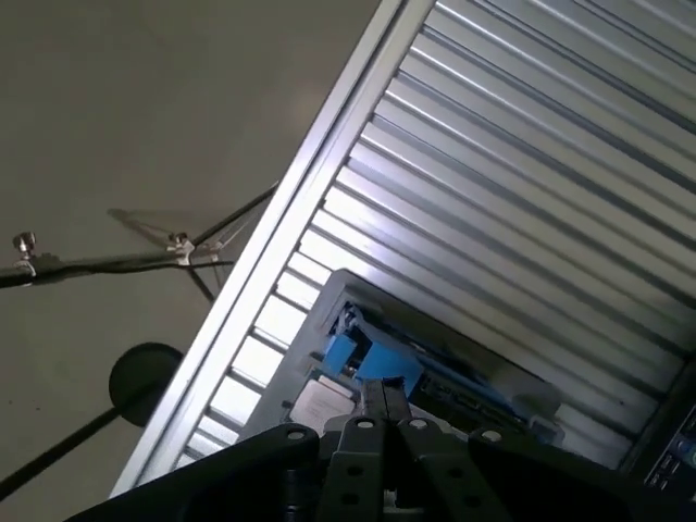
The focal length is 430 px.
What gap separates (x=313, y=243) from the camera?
0.361 metres

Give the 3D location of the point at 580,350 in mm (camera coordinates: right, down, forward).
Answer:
(194, 70, 357)

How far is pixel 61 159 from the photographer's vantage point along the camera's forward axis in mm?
1189

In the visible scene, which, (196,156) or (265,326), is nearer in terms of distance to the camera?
(265,326)

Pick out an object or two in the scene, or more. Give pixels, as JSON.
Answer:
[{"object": "disk", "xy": [462, 383]}]

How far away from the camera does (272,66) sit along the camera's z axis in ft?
3.816

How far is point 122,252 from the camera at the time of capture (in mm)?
1185

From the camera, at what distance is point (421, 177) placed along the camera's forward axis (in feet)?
1.178

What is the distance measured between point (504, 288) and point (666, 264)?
136 mm

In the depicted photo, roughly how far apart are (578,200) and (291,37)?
104.3 cm

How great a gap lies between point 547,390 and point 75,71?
4.605 feet

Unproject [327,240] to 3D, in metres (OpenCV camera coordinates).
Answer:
(-0.016, -0.022, 0.360)

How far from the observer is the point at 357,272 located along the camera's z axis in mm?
359

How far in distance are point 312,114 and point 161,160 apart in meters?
0.433

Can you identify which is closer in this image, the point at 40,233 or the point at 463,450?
the point at 463,450

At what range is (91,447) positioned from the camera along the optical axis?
120.1cm

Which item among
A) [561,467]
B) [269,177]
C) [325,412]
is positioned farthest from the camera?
[269,177]

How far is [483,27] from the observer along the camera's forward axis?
355mm
